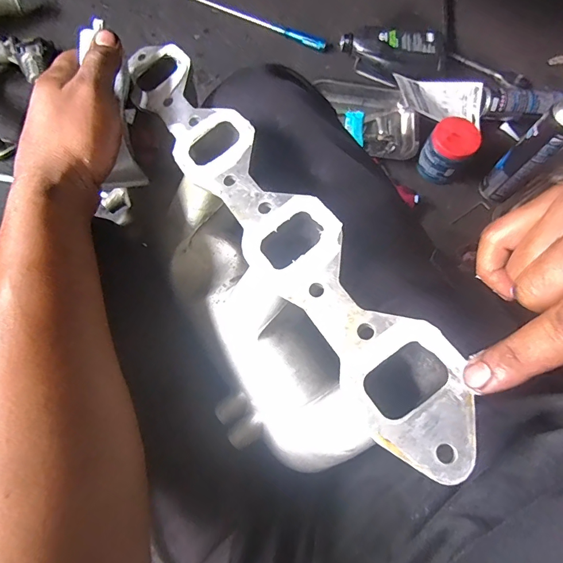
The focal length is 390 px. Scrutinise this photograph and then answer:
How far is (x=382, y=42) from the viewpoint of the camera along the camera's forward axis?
880mm

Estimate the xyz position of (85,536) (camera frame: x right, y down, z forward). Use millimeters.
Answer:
(-91, 119, 182)

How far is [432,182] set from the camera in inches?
33.24

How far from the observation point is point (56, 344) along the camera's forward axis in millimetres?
218

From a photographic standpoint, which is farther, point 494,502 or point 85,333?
point 85,333

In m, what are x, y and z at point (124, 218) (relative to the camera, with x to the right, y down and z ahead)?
(-0.148, -0.059, 0.370)

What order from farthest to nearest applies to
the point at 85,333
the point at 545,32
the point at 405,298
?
the point at 545,32
the point at 405,298
the point at 85,333

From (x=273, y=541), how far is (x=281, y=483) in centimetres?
4.1

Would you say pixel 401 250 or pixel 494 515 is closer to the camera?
pixel 494 515

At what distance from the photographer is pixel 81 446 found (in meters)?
0.200

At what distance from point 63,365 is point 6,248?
0.267 ft

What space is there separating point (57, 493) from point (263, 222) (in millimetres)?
183

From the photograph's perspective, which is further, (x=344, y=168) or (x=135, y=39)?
(x=135, y=39)

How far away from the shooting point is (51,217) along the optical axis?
9.81 inches

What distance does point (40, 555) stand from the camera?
16.8 centimetres

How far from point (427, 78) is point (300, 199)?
81.2cm

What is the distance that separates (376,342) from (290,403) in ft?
0.281

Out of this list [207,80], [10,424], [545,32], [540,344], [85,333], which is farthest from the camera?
[545,32]

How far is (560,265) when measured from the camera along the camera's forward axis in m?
0.185

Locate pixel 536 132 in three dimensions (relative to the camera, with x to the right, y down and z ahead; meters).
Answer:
(0.436, -0.255, 0.670)

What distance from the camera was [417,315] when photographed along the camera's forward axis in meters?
0.317

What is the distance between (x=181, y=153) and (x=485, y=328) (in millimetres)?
276

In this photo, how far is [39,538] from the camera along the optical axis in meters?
0.171
